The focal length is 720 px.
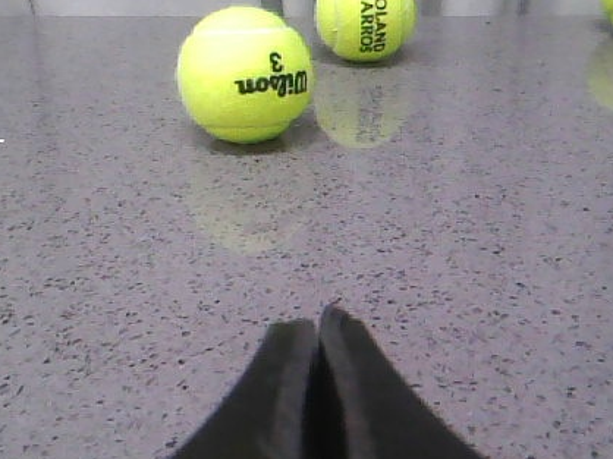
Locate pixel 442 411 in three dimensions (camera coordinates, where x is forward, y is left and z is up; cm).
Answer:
(20.8, -3.9, -5.2)

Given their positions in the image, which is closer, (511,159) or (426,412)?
(426,412)

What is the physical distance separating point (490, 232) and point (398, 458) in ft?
0.753

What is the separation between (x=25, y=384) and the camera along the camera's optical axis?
220mm

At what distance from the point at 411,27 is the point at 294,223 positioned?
242mm

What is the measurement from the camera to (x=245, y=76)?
13.32 inches

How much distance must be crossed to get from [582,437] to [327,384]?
0.124 m

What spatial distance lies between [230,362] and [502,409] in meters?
0.083

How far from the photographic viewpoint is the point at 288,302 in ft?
0.838

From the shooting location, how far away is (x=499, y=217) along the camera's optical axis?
0.306 metres

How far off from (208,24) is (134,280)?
14.5 cm

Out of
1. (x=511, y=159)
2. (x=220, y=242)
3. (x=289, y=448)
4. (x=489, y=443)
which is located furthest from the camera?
(x=511, y=159)

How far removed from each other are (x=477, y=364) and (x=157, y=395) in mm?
98

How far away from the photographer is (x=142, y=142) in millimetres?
382

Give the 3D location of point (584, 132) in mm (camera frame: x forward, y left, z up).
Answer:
(388, -151, 53)

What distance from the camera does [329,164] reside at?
355 mm

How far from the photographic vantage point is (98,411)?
21.1 cm

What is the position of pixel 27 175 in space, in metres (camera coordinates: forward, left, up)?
(0.351, 0.135, 0.026)

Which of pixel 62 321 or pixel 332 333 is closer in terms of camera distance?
pixel 332 333

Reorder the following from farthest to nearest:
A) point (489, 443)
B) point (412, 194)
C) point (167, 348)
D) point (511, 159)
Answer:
point (511, 159) → point (412, 194) → point (167, 348) → point (489, 443)

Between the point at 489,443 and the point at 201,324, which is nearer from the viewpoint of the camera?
the point at 489,443

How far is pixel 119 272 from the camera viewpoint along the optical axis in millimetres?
275

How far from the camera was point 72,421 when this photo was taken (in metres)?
0.207
